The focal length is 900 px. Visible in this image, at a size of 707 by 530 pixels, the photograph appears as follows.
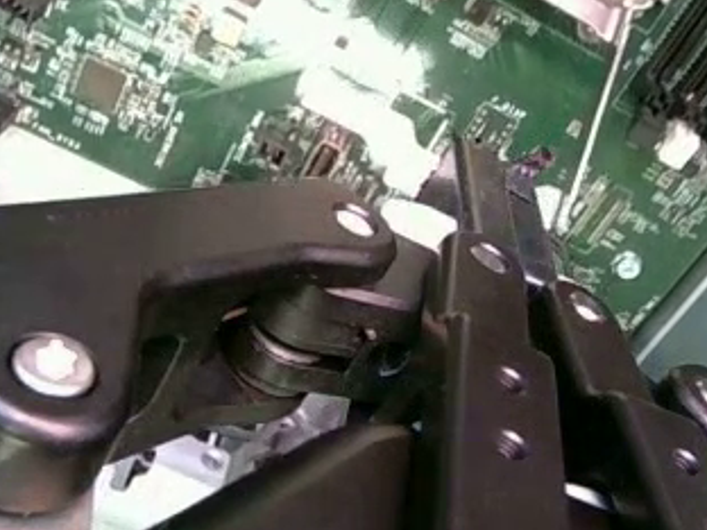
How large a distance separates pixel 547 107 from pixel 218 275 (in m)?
0.150

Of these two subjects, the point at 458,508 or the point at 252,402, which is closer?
the point at 458,508

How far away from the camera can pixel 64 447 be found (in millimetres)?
68

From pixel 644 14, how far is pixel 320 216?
0.134 meters

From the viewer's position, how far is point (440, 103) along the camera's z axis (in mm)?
226

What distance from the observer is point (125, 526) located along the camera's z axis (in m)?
0.196

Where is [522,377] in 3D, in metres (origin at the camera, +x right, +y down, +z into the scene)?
(0.018, 0.012, 0.095)

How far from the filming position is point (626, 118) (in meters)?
0.224

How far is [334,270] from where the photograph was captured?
0.351ft

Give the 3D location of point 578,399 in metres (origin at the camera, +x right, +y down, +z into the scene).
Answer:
(0.027, 0.016, 0.106)

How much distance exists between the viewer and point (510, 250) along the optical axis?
0.129 metres

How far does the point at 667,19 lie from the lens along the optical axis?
209 millimetres

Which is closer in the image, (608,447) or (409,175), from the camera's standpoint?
(608,447)

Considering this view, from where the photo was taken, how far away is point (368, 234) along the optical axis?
11.3 centimetres

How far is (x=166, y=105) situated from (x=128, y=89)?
0.010 metres

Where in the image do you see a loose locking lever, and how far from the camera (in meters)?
[599, 114], 0.222 meters

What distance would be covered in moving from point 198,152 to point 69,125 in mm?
34

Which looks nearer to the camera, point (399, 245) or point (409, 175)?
point (399, 245)
